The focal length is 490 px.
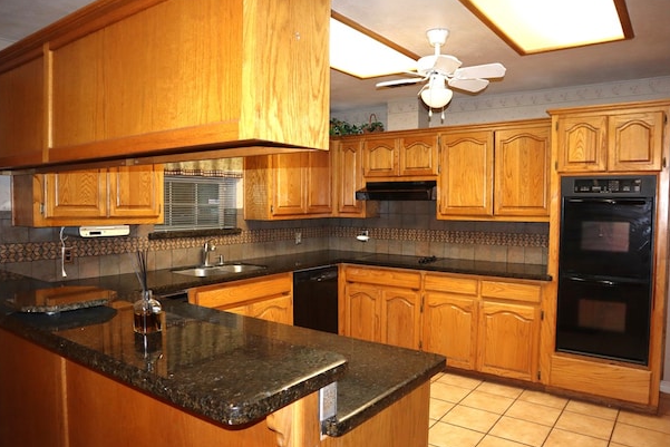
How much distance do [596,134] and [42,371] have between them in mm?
3661

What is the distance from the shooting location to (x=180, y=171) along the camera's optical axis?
155 inches

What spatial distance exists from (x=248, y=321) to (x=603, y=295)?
107 inches

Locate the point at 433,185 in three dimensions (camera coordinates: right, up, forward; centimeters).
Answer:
(88, 34, 439)

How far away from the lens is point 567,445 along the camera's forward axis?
9.85ft

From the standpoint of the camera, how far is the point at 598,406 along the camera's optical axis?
3573 mm

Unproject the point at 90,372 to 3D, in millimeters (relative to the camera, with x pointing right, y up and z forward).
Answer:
(-912, -558, 1802)

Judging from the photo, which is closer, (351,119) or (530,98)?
(530,98)

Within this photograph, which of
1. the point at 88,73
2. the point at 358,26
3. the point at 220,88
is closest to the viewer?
the point at 220,88

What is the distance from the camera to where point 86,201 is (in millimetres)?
2881

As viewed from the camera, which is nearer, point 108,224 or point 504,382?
point 108,224

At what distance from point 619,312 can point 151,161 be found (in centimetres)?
327

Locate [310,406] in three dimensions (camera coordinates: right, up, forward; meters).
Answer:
(-0.06, -0.44, 1.18)

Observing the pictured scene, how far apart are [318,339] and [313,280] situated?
8.19 ft

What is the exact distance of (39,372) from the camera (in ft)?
6.69

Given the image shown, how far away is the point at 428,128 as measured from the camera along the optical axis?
14.5 ft

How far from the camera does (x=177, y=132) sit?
1.33 metres

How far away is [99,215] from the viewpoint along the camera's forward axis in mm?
2946

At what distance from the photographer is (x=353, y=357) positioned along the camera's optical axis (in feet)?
5.57

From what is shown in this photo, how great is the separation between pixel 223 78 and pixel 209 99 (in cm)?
7

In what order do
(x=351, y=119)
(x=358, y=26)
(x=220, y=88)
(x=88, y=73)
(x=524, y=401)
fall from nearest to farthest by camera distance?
(x=220, y=88) → (x=88, y=73) → (x=358, y=26) → (x=524, y=401) → (x=351, y=119)

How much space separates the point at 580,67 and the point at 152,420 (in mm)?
3630

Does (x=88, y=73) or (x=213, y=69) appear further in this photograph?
(x=88, y=73)
